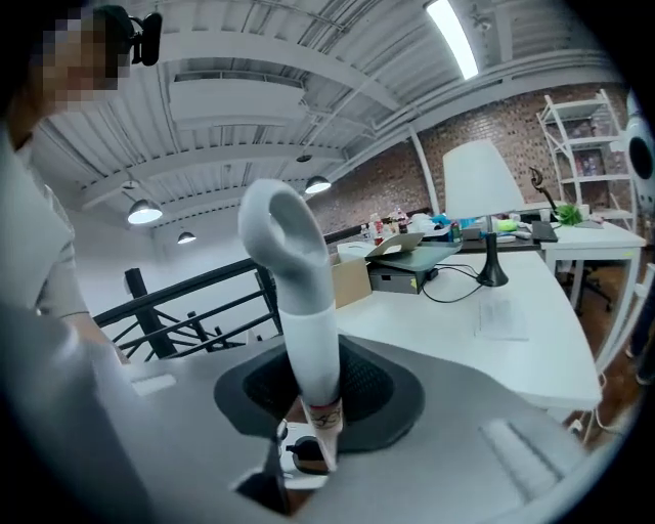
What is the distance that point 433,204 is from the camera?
236.8cm

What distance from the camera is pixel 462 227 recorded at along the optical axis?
2.554 ft

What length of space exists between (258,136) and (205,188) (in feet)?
7.258

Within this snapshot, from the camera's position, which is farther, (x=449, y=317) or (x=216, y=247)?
(x=216, y=247)

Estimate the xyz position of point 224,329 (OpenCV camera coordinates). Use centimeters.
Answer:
(-363.2, 260.5, 484.3)

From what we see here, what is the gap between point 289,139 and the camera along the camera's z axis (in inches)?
103.47

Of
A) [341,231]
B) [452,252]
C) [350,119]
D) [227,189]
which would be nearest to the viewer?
[452,252]

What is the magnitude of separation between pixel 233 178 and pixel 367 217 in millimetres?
3627

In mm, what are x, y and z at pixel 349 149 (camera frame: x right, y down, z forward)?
(680, -2833, 3531)

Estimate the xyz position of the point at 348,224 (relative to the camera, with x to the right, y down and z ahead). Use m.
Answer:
(0.738, -0.998, 4.475)

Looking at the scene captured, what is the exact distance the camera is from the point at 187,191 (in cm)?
297.9

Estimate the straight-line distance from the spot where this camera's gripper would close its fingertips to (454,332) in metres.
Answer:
0.306

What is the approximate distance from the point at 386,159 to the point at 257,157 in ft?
8.626

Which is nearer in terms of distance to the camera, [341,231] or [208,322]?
[341,231]

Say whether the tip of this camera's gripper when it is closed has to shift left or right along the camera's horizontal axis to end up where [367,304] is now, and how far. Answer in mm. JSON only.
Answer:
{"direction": "right", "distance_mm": 145}

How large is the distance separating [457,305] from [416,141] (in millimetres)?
3182

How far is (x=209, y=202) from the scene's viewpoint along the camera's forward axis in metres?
3.548

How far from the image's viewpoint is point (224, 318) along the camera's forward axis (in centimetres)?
492.2

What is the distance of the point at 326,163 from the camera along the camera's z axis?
419.9 centimetres

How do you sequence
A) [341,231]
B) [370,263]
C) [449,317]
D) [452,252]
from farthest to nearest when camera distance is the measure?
[341,231] → [370,263] → [452,252] → [449,317]

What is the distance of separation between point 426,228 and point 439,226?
17.4cm

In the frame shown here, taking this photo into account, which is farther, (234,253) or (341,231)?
(234,253)

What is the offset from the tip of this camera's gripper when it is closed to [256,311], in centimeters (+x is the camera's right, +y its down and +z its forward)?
(-269.0, 209.3, 565.7)

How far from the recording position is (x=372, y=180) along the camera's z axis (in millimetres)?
3362

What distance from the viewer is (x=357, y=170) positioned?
11.705 feet

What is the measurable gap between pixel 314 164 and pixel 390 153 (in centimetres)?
219.8

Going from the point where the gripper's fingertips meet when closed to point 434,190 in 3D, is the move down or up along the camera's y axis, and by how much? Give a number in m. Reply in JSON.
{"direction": "up", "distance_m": 1.258}
